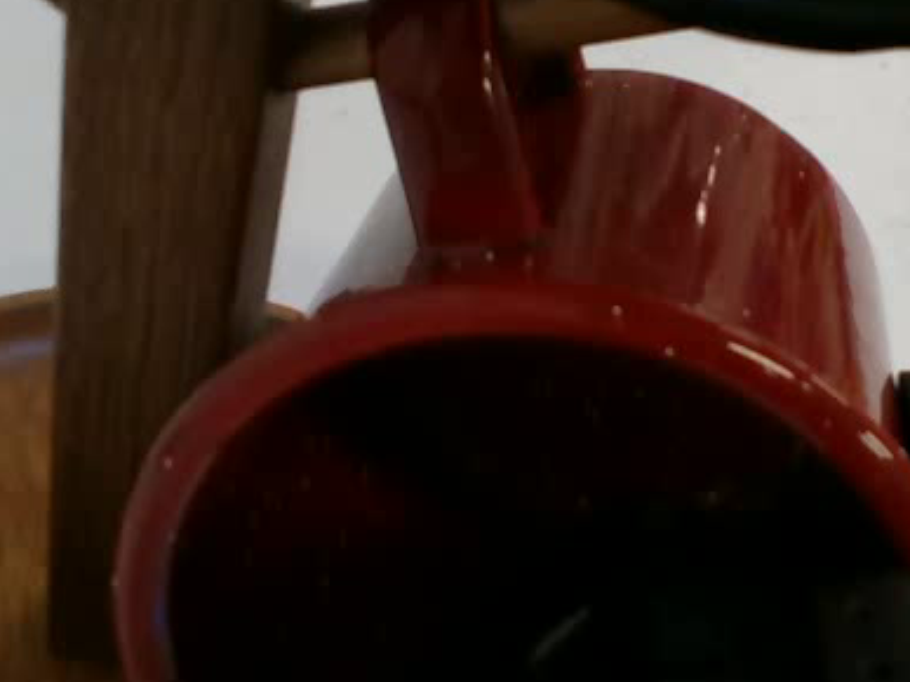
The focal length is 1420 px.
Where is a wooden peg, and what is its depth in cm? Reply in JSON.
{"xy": [572, 19], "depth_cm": 14.7}
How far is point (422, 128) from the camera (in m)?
0.136
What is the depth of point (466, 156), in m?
0.135
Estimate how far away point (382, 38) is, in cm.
13.8
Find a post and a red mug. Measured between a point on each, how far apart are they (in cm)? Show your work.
Post: pixel (172, 116), depth ~ 16.4 cm
Red mug: pixel (654, 283), depth ~ 13.1 cm
Difference in the image plane ~ 5.8 cm
Depth difference = 16.4 - 13.1 = 3.3 cm
Straight-line distance = sqrt(difference in the image plane**2 + depth difference**2) = sqrt(5.8**2 + 3.3**2) = 6.7 cm
